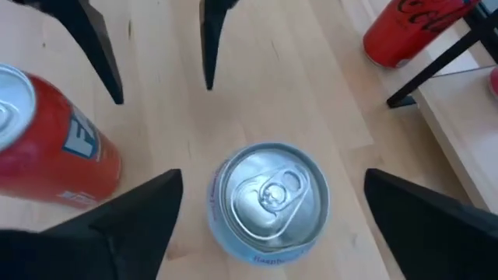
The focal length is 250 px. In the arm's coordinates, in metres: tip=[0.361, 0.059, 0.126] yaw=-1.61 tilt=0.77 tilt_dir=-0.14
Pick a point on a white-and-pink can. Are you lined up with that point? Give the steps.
White-and-pink can: pixel (268, 204)
Going straight down, the gripper lands at: (265, 192)
Gap right in the image ≈ 0.001 m
Gap up in the image ≈ -0.005 m
Image right, in the arm's axes = (cos(yaw), sin(yaw)) = (cos(-1.61), sin(-1.61)) = (-0.039, -0.999)
Image up, in the arm's axes = (-sin(yaw), cos(yaw)) = (0.999, -0.039)
Move = gap right × image right + gap up × image up = 0.001 × (-0.039, -0.999) + (-0.005) × (0.999, -0.039) = (-0.005, -0.001) m
Goal = tip + move = (0.361, 0.059) + (-0.005, -0.001) = (0.356, 0.058) m
Distance to move = √((-0.005)² + (-0.001)²) = 0.005 m
Lined up (within 0.02 m)? 0.005 < 0.02, so yes
